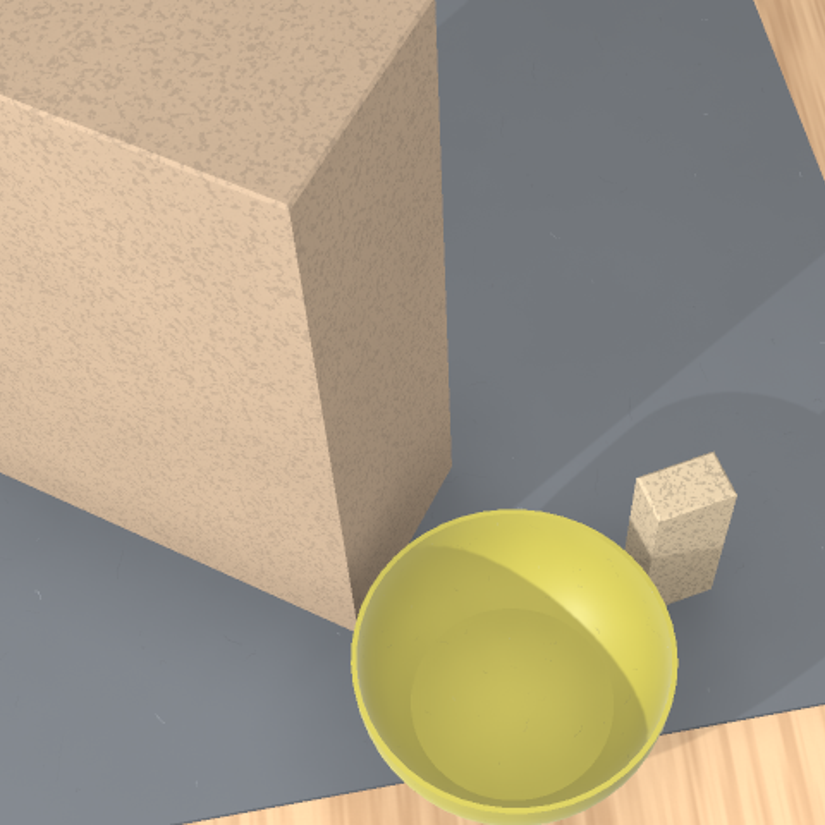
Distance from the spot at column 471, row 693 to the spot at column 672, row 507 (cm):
8.5
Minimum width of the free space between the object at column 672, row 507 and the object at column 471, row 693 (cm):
0.5
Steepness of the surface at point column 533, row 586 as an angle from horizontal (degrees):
53
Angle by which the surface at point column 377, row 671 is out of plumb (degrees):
24
